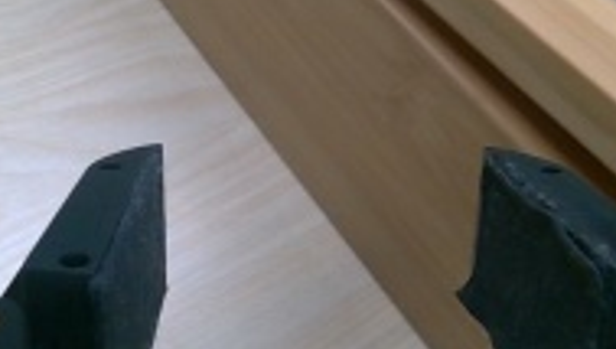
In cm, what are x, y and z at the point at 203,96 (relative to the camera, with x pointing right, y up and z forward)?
(-3.4, 2.5, 22.5)

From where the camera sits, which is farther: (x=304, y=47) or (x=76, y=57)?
(x=76, y=57)

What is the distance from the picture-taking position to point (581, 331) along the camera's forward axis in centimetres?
7.9

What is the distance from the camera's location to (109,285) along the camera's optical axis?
74 millimetres

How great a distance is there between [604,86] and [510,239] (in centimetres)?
4.1

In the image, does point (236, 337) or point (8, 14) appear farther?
point (8, 14)

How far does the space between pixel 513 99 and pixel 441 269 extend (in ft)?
0.161

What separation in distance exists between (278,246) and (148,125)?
5.6cm

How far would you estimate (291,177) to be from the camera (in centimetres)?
21.3

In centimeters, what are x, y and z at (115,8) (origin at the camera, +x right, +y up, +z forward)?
(-6.7, 5.8, 24.1)

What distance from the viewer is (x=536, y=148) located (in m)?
0.133

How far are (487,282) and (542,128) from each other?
1.88 inches

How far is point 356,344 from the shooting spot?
185 mm

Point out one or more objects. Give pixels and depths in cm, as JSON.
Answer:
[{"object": "wooden box", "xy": [356, 86], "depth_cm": 17.3}]

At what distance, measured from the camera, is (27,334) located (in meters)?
0.066

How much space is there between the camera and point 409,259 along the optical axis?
0.182 meters

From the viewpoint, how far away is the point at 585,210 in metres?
0.086

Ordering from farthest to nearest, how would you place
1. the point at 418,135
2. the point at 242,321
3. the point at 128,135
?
the point at 128,135 > the point at 242,321 > the point at 418,135
